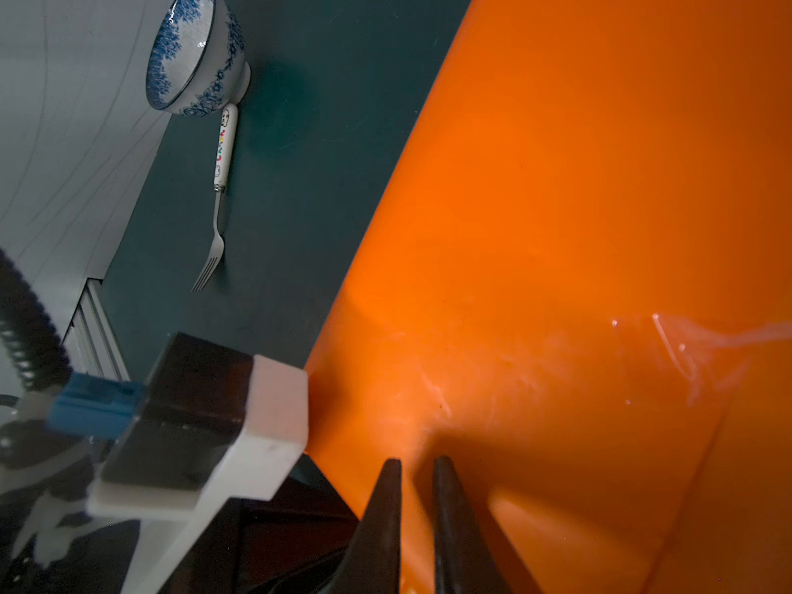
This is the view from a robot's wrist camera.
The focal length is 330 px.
(1) Horizontal alignment with the fork at (229, 114) requires moving which way, left or right?
Solution: left
(2) Tell me the along-axis distance from the gripper's tips to the fork at (229, 114). Report lengths in cm.
Solution: 31.1 cm
